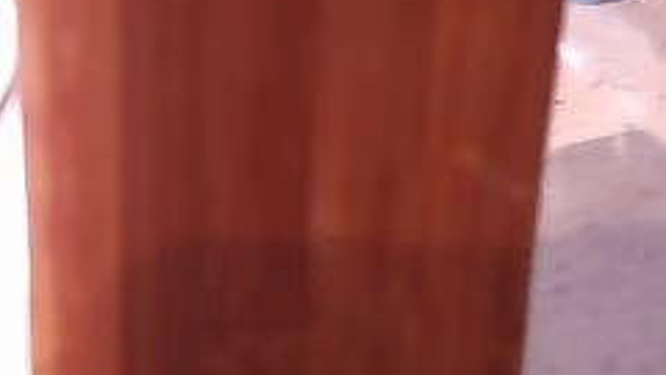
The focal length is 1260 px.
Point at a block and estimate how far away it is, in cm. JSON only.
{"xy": [284, 137], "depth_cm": 8.8}
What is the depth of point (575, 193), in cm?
45.8
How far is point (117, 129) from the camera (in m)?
0.087
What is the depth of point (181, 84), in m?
0.086
